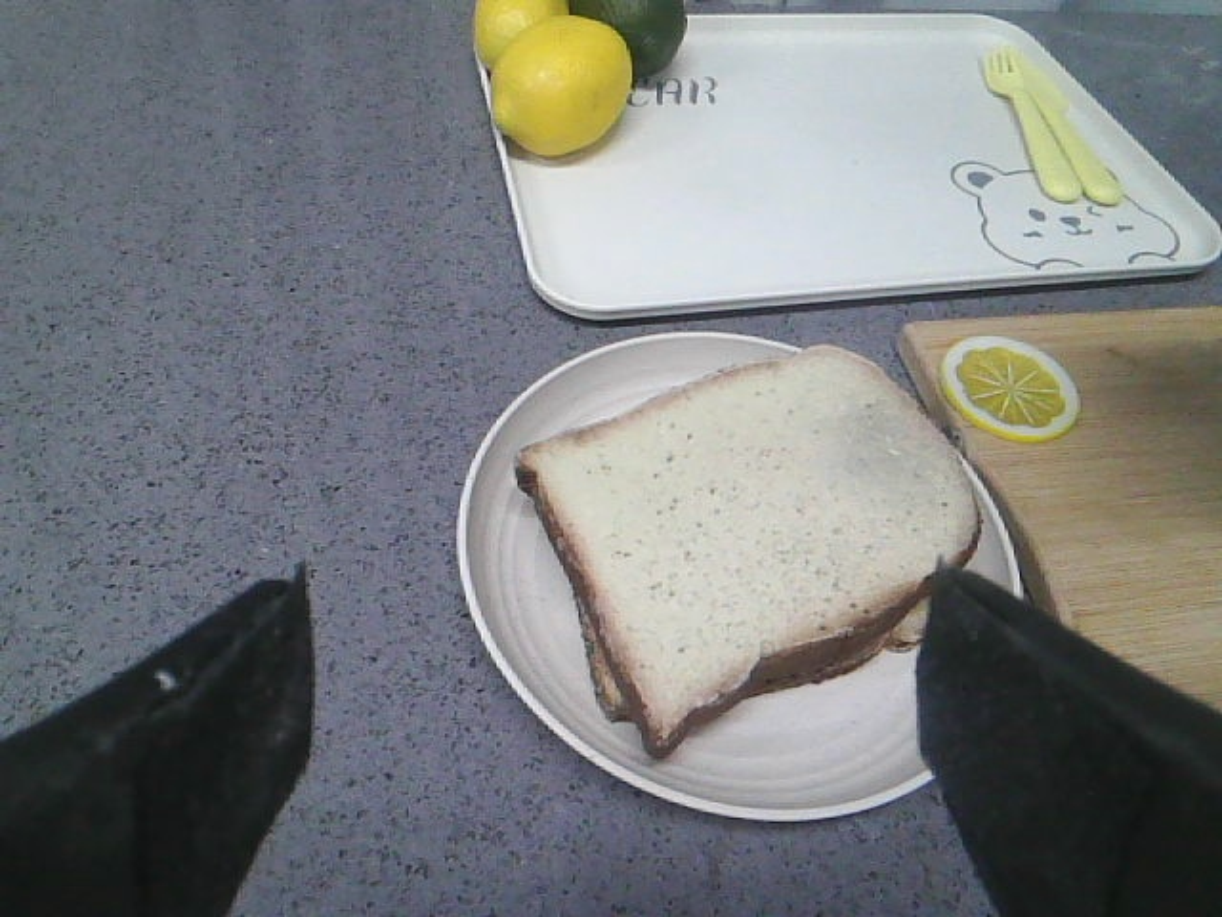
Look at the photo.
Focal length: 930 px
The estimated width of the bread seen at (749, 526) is 14.3 centimeters.
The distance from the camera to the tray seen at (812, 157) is 53.5 centimeters.
